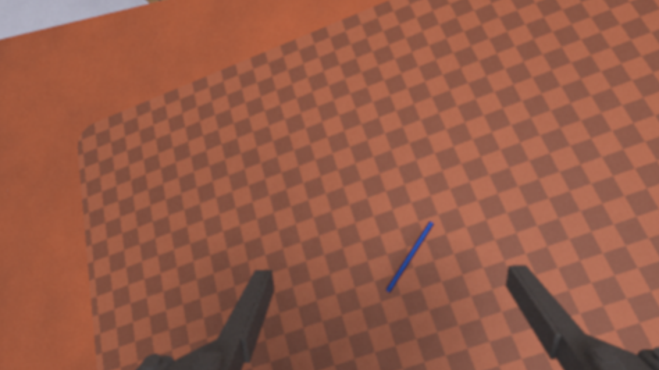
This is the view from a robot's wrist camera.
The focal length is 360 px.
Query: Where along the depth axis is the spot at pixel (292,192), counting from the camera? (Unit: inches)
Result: about 9.8 in
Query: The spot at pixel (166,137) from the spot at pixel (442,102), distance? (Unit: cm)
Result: about 21.1 cm
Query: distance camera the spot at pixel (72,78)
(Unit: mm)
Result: about 330 mm
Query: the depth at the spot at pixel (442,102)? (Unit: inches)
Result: about 9.4 in
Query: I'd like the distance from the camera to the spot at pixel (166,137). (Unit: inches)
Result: about 11.3 in
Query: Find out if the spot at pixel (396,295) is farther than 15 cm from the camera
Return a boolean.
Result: true
